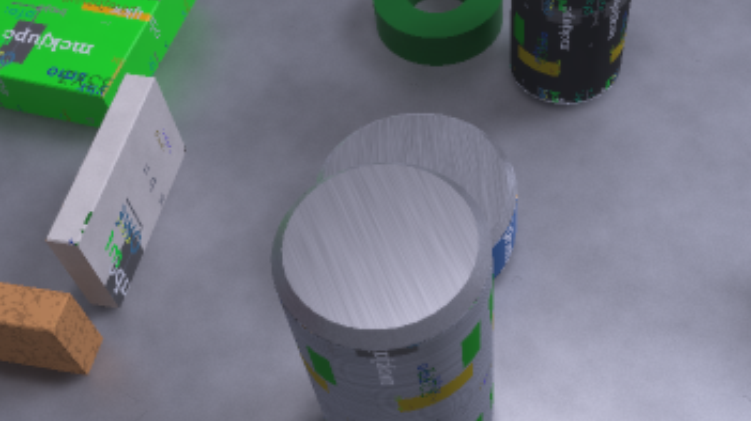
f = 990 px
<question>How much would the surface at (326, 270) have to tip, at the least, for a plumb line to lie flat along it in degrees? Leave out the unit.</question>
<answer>90</answer>
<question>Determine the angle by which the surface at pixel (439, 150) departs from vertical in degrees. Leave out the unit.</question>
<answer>90</answer>
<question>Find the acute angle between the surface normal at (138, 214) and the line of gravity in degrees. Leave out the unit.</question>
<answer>90</answer>
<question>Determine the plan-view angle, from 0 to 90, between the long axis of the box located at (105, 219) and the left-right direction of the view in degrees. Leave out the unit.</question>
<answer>76</answer>
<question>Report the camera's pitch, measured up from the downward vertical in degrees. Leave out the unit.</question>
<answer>36</answer>
